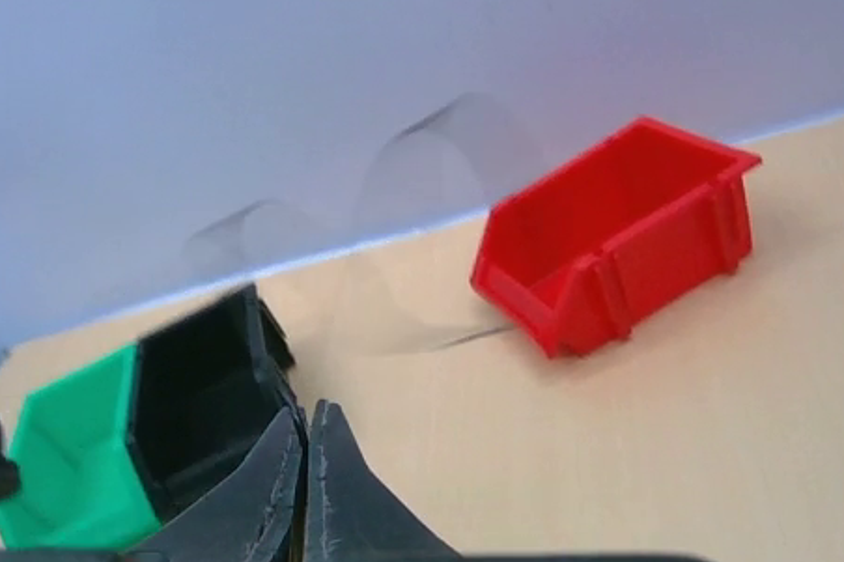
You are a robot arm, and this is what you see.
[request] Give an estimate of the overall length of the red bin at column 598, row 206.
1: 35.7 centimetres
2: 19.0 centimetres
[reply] 2
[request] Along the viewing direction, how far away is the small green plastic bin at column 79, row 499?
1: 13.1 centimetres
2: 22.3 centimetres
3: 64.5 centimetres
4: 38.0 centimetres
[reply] 3
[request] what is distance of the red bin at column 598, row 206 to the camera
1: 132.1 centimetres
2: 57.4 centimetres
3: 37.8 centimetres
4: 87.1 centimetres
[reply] 2
